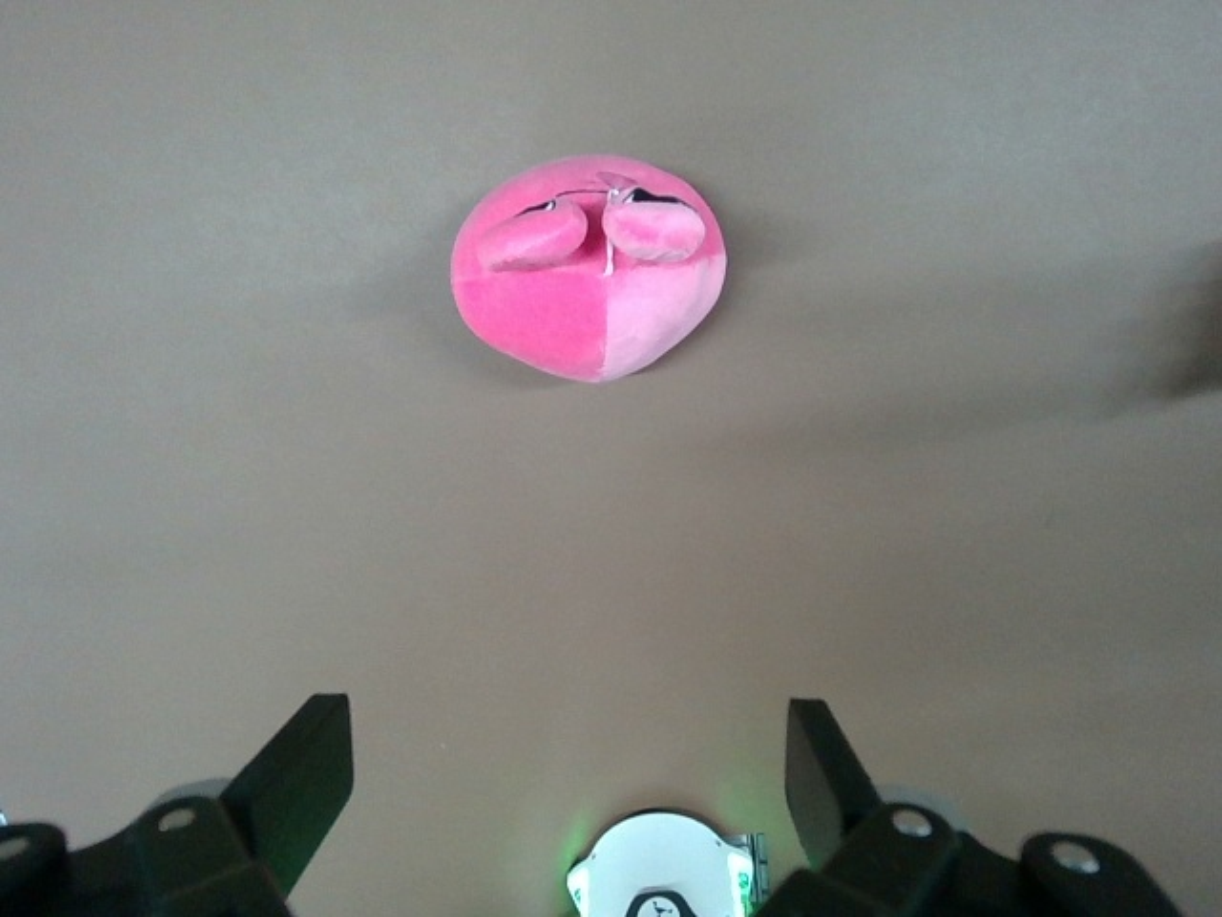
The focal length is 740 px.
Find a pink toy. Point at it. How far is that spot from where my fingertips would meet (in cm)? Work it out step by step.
Where the fingertips would meet: at (570, 746), depth ≈ 16.4 cm
Pink toy: at (587, 266), depth ≈ 41.9 cm
Ahead = object depth - fingertip depth = 41.9 - 16.4 = 25.5 cm
Right of the fingertips ≈ -0.7 cm
Down from the fingertips ≈ -17.5 cm
Distance = √(ahead² + right² + down²) = √(25.5² + (-0.7)² + (-17.5)²) = 30.9 cm
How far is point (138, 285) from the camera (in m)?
0.578
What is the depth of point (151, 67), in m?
0.538
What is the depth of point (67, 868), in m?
0.102
